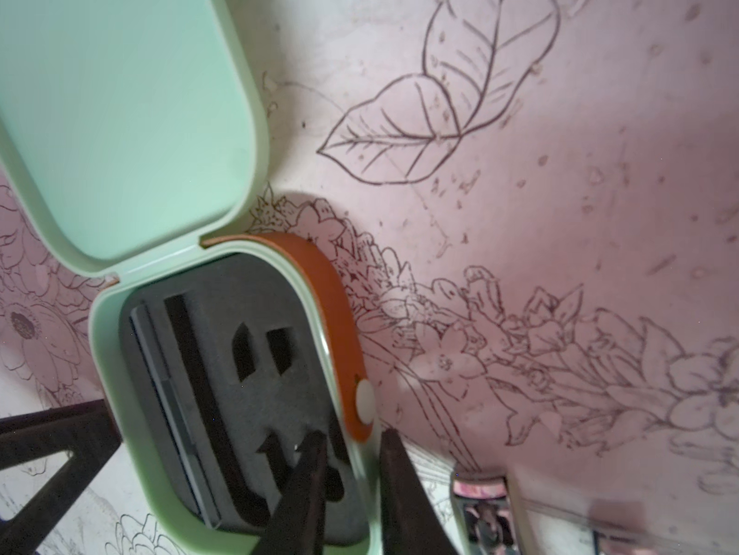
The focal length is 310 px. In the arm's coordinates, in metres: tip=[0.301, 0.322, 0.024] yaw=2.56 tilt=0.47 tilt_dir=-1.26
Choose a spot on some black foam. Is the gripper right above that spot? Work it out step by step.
Black foam: pixel (223, 366)
Going straight down, the gripper lands at: (354, 449)
Offset right in the image ≈ -0.048 m
Offset up in the image ≈ 0.017 m
Image right, in the arm's axes = (cos(yaw), sin(yaw)) = (cos(2.56), sin(2.56)) = (-0.836, 0.549)
Image up, in the arm's axes = (-sin(yaw), cos(yaw)) = (-0.549, -0.836)
Move = offset right * image right + offset up * image up = -0.048 * (-0.836, 0.549) + 0.017 * (-0.549, -0.836) = (0.031, -0.041) m
New position = tip + move = (0.301, 0.322) + (0.031, -0.041) = (0.332, 0.281) m
Distance to move = sqrt(0.031^2 + (-0.041)^2) = 0.051 m
Lined up (within 0.02 m)? 0.051 >= 0.02, so no
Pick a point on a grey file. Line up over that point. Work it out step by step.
Grey file: pixel (166, 384)
Going straight down, the gripper lands at: (354, 449)
Offset right in the image ≈ -0.074 m
Offset up in the image ≈ 0.007 m
Image right, in the arm's axes = (cos(yaw), sin(yaw)) = (cos(2.56), sin(2.56)) = (-0.836, 0.549)
Image up, in the arm's axes = (-sin(yaw), cos(yaw)) = (-0.549, -0.836)
Move = offset right * image right + offset up * image up = -0.074 * (-0.836, 0.549) + 0.007 * (-0.549, -0.836) = (0.058, -0.046) m
New position = tip + move = (0.301, 0.322) + (0.058, -0.046) = (0.359, 0.276) m
Distance to move = sqrt(0.058^2 + (-0.046)^2) = 0.074 m
Lined up to begin with (within 0.02 m)? 0.074 >= 0.02, so no
